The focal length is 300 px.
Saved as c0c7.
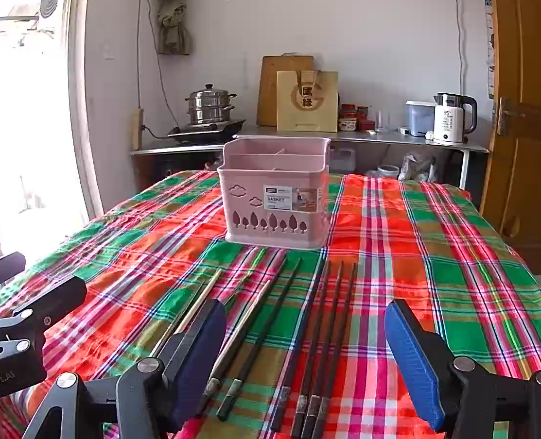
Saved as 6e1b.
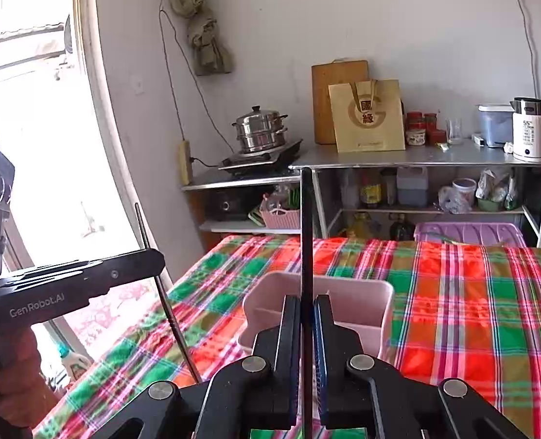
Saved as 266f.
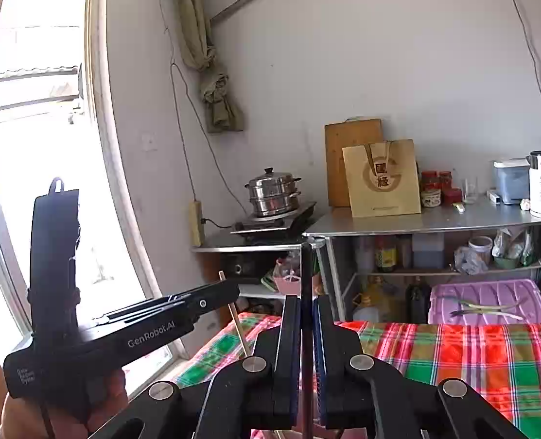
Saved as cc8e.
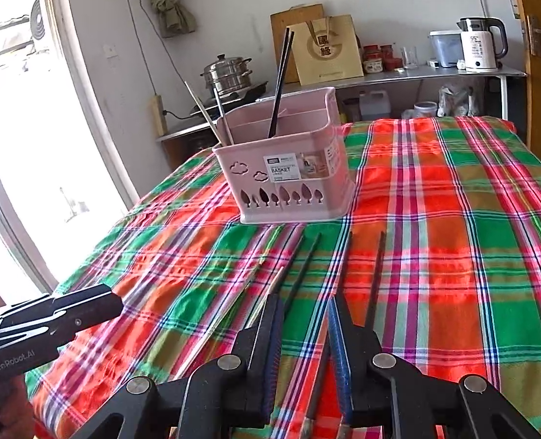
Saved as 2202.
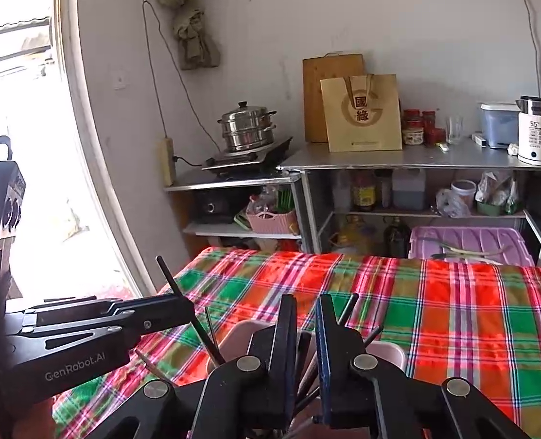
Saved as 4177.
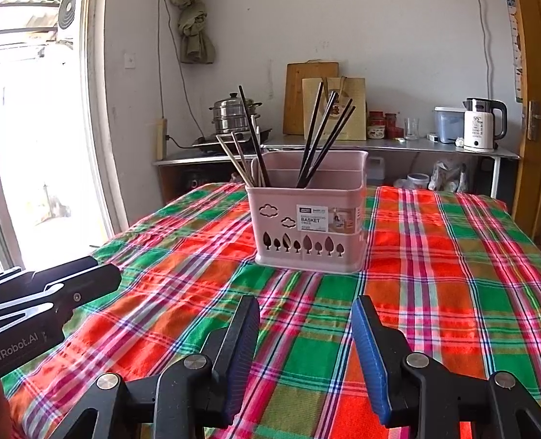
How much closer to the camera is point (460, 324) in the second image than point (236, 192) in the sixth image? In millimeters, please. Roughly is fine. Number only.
398
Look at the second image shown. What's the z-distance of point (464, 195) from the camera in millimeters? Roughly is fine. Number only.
1221
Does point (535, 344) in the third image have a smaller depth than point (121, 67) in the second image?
Yes.
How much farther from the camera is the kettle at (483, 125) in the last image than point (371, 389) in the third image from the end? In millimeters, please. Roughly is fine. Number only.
921
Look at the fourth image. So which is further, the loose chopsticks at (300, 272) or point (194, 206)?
point (194, 206)
